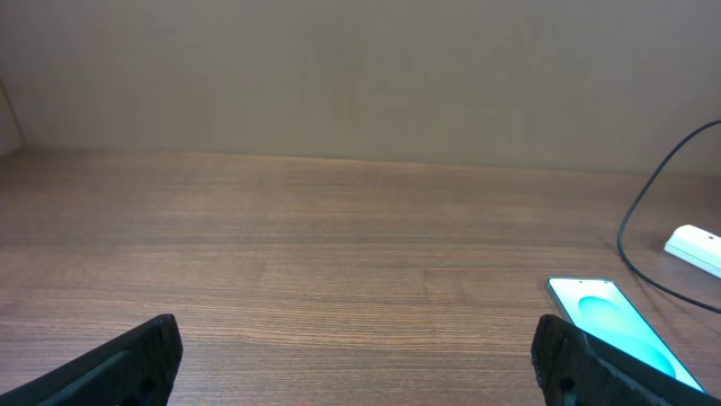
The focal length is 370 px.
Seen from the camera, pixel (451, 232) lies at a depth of 452 millimeters.
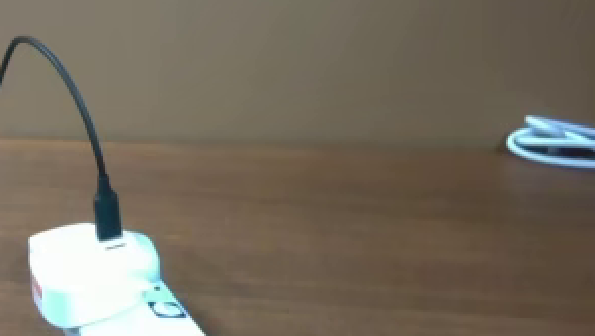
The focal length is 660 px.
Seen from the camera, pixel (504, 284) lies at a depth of 476 millimeters.
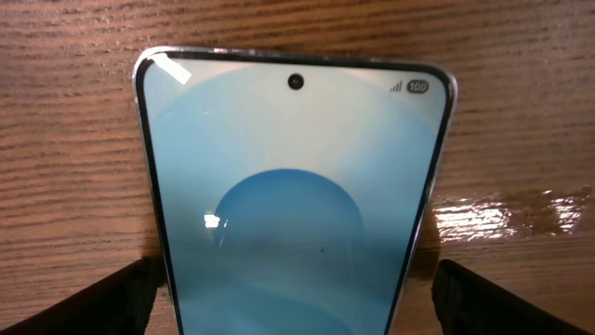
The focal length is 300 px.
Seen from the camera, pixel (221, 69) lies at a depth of 69 millimeters.
